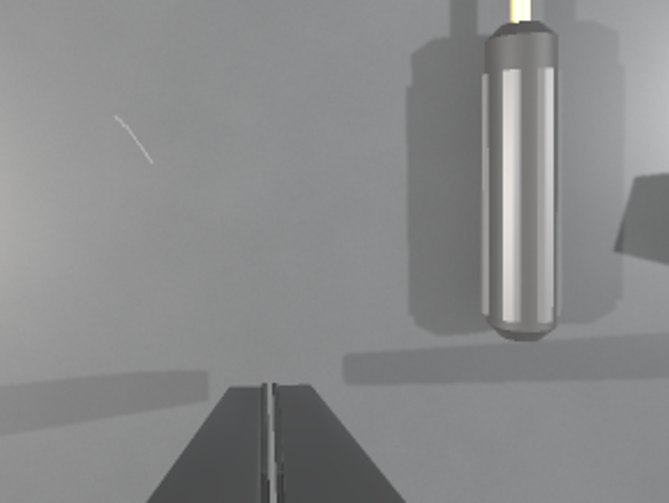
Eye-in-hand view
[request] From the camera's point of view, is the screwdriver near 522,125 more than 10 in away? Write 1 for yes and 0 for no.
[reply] 0
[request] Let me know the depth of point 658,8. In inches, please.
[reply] 5
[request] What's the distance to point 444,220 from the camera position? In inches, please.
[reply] 6
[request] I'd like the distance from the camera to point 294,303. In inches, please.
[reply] 6
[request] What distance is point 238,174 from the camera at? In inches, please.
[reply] 5
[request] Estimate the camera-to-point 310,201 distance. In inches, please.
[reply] 5
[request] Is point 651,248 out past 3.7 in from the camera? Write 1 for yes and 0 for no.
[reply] 1
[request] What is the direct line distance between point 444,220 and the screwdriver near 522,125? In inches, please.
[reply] 1
